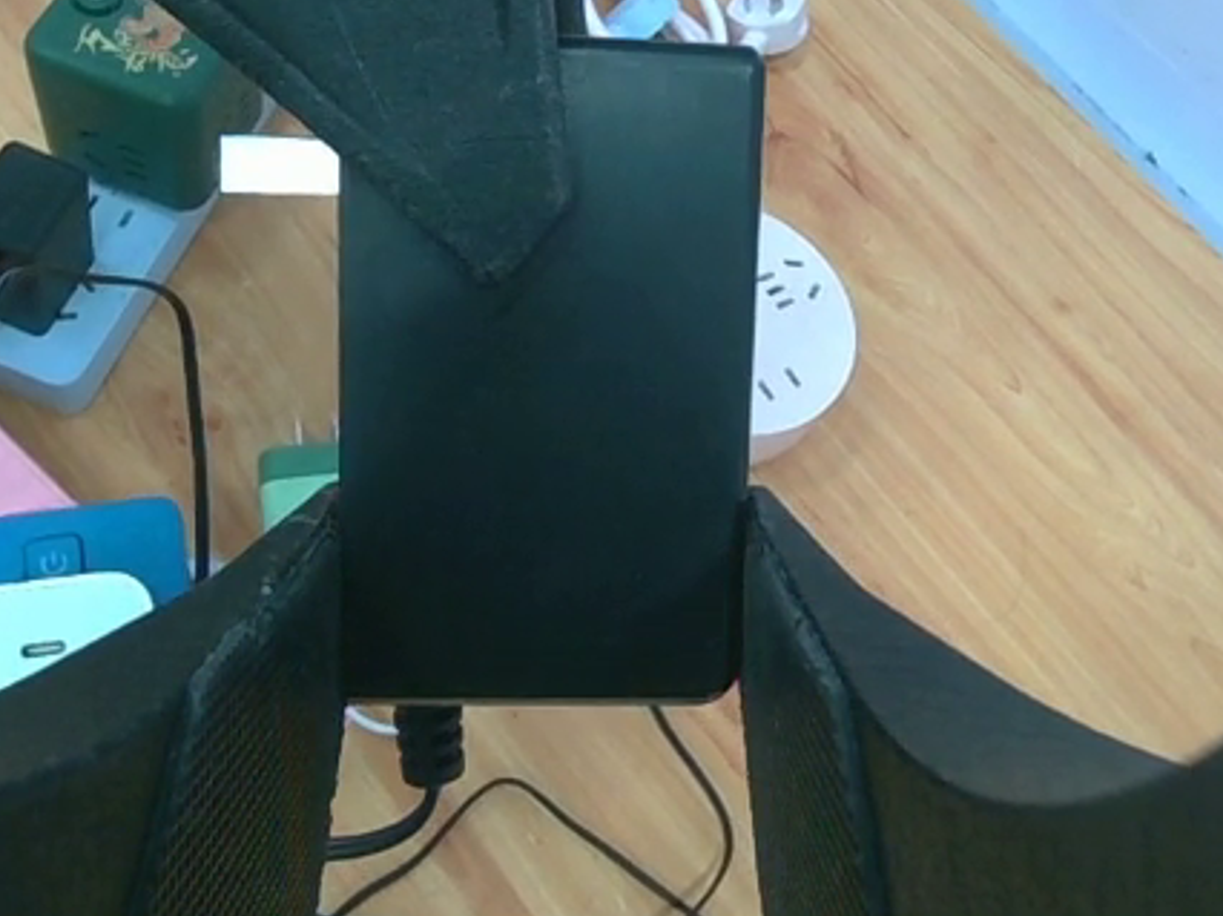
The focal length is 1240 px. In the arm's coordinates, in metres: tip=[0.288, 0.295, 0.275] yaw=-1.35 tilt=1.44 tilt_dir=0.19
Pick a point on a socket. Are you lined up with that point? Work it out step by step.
Socket: at (47, 368)
Going straight down, the gripper lands at: (548, 516)
Offset right in the picture ≈ -0.114 m
Offset up in the picture ≈ 0.137 m
Picture right, in the arm's axes = (cos(yaw), sin(yaw)) = (cos(-1.35), sin(-1.35)) = (0.219, -0.976)
Picture up, in the arm's axes = (-sin(yaw), cos(yaw)) = (0.976, 0.219)
Move = offset right × picture right + offset up × picture up = -0.114 × (0.219, -0.976) + 0.137 × (0.976, 0.219) = (0.109, 0.141) m
New position = tip + move = (0.288, 0.295) + (0.109, 0.141) = (0.397, 0.436) m
Distance to move = √(0.109² + 0.141²) = 0.178 m
Lined up (within 0.02 m)? 0.178 ≥ 0.02, so no
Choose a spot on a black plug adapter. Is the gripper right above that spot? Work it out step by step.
Black plug adapter: at (21, 219)
Going straight down, the gripper lands at: (548, 516)
Offset right in the picture ≈ -0.120 m
Offset up in the picture ≈ 0.156 m
Picture right, in the arm's axes = (cos(yaw), sin(yaw)) = (cos(-1.35), sin(-1.35)) = (0.219, -0.976)
Picture up, in the arm's axes = (-sin(yaw), cos(yaw)) = (0.976, 0.219)
Move = offset right × picture right + offset up × picture up = -0.120 × (0.219, -0.976) + 0.156 × (0.976, 0.219) = (0.126, 0.151) m
New position = tip + move = (0.288, 0.295) + (0.126, 0.151) = (0.414, 0.446) m
Distance to move = √(0.126² + 0.151²) = 0.197 m
Lined up (within 0.02 m)? 0.197 ≥ 0.02, so no
